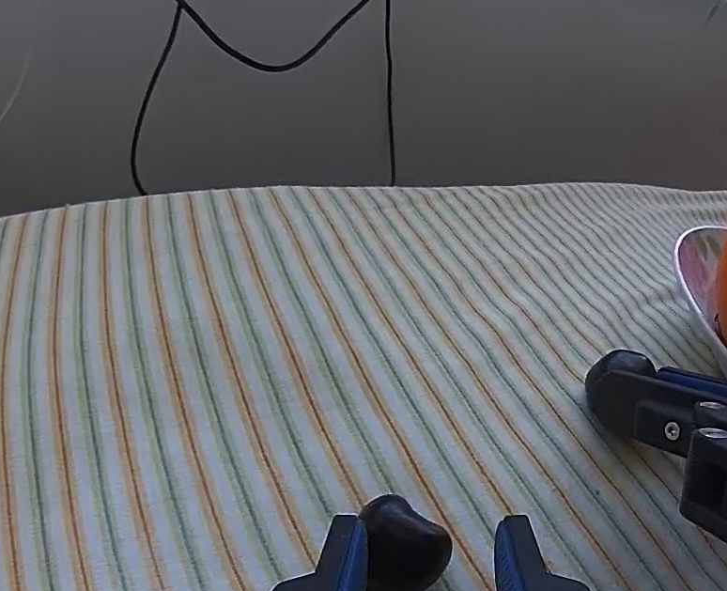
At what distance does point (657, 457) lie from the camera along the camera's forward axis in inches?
6.71

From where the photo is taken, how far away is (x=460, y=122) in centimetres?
51.2

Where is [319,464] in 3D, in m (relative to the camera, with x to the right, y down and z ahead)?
(-0.012, 0.046, 0.152)

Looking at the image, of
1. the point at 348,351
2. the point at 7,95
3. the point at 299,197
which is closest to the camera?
the point at 348,351

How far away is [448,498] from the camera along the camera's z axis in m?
0.149

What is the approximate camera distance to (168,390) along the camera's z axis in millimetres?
165

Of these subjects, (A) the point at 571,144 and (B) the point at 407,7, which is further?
(A) the point at 571,144

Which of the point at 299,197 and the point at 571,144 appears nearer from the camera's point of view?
the point at 299,197

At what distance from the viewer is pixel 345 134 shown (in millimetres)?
478

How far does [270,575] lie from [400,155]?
17.25 inches

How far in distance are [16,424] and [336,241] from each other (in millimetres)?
143

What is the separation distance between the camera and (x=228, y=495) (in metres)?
0.140

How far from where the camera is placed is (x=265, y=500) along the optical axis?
0.462 feet

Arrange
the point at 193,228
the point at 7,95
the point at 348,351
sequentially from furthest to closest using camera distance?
the point at 7,95 → the point at 193,228 → the point at 348,351

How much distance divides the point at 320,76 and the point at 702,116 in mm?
480

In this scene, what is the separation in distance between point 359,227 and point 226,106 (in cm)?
23.1

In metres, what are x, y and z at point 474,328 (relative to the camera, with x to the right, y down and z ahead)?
(0.041, 0.012, 0.209)

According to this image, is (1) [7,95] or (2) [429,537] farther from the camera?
(1) [7,95]

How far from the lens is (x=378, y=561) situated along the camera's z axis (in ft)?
0.387

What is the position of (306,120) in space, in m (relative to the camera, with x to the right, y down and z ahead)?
(-0.048, -0.143, 0.456)

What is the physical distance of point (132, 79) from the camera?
1.240ft

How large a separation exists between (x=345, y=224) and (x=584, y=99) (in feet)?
1.329

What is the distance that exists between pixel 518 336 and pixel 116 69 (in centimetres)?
33.8
